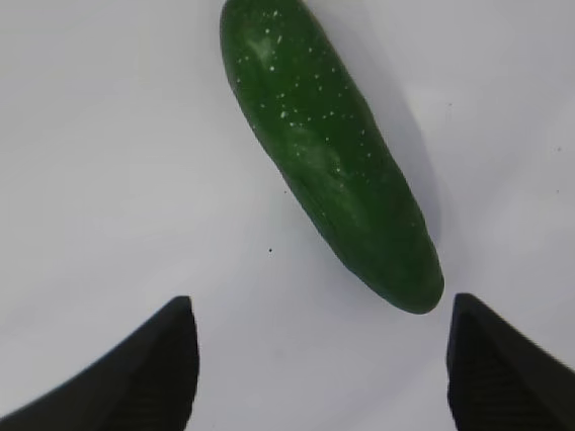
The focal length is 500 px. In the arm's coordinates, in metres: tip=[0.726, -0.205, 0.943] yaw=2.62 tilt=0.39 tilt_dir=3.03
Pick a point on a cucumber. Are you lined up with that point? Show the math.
Cucumber: pixel (329, 152)
Going straight down, the gripper lands at: (210, 195)
Error right in the image ≈ 0.042 m
Error up in the image ≈ 0.030 m
Image right, in the arm's axes = (cos(yaw), sin(yaw)) = (cos(2.62), sin(2.62)) = (-0.867, 0.498)
Image up, in the arm's axes = (-sin(yaw), cos(yaw)) = (-0.498, -0.867)
Move = error right × image right + error up × image up = 0.042 × (-0.867, 0.498) + 0.030 × (-0.498, -0.867) = (-0.051, -0.005) m
New position = tip + move = (0.726, -0.205) + (-0.051, -0.005) = (0.675, -0.210) m
Distance to move = √((-0.051)² + (-0.005)²) = 0.051 m
Lined up (within 0.02 m)? 0.051 ≥ 0.02, so no
